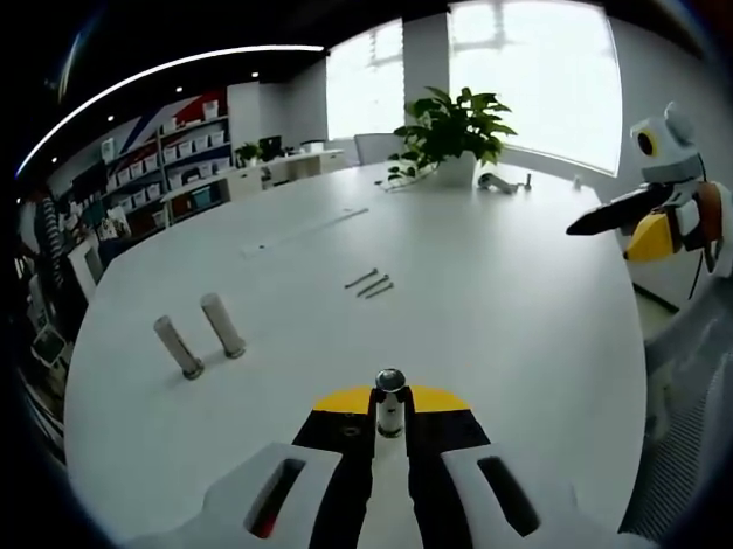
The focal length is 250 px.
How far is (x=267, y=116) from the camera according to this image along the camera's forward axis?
431.2 cm

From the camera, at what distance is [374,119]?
307.4cm

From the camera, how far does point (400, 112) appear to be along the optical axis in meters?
2.721

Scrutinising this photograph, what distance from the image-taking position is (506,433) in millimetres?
130

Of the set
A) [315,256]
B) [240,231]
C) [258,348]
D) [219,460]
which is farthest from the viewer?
[240,231]

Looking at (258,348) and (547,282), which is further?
(547,282)

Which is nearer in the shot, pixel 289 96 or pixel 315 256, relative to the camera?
pixel 315 256

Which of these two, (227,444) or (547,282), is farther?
(547,282)

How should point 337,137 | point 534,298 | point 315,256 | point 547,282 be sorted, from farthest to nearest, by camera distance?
point 337,137 → point 315,256 → point 547,282 → point 534,298

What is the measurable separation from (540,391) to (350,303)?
0.704 feet

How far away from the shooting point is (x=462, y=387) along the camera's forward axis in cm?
17.2

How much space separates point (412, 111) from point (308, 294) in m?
0.772

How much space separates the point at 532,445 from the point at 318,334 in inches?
8.43

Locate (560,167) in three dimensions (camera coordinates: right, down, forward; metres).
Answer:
(1.733, -0.996, 1.577)

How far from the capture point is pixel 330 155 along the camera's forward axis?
3.016 metres

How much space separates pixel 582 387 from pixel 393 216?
0.456 metres

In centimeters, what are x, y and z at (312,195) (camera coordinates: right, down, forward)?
(-17.2, -24.8, 74.2)

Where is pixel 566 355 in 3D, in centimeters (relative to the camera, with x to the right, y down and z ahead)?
(19.4, 8.0, 17.4)

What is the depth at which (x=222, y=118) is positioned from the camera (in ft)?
11.636

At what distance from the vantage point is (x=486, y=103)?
590 millimetres

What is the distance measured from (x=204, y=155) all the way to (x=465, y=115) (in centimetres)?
499.3

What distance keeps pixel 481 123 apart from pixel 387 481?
892 millimetres

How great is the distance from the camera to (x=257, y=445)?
0.138m
